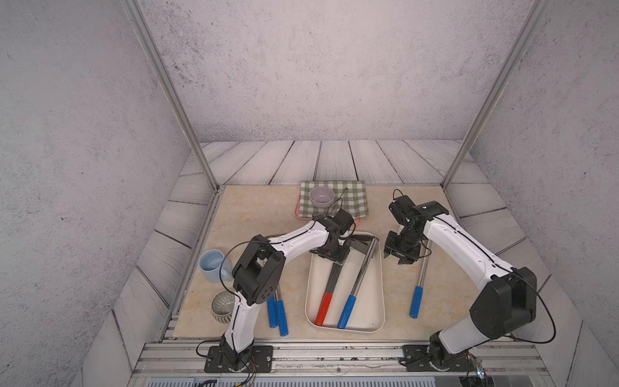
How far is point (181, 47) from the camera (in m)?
0.803
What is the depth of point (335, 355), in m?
0.759
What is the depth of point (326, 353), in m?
0.763
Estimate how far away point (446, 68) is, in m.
0.856
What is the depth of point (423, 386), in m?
0.708
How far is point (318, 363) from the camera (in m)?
0.739
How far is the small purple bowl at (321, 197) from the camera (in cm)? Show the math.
Actual span ≈ 11.0 cm
Endpoints: (309, 197), (333, 197)
Span in the image = 333 - 309 = 24 px
Focal length ≈ 240 px
Depth = focal length × actual span / span in the image = 240 × 11.0 / 24 = 110.0 cm
